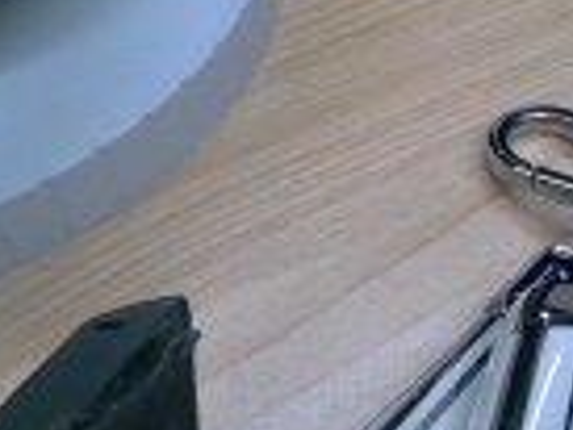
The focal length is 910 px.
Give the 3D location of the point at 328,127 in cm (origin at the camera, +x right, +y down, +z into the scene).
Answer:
(0.8, -1.6, 17.4)

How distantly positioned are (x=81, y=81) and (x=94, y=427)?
0.335 ft

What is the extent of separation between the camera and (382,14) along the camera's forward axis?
192 mm

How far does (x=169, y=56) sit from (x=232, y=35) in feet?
0.04

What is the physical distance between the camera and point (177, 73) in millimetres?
165

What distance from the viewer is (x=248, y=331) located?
149 mm

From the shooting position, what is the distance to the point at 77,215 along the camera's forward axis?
0.16 metres

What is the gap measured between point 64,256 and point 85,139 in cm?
2.0

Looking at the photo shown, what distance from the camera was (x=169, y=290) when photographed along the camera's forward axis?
15.4 cm

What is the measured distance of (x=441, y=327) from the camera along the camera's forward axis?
0.15 metres

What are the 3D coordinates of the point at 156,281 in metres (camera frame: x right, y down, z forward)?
(-0.021, 0.011, 0.155)

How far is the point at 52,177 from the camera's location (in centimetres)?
15.3

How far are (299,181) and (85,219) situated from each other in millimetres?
37

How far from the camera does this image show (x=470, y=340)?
0.13 metres

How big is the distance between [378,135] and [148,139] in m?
0.04

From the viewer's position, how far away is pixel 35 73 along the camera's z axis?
16.7 cm

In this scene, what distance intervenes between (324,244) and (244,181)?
2.0 centimetres

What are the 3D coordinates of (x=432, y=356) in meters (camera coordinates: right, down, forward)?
(0.024, 0.023, 0.144)
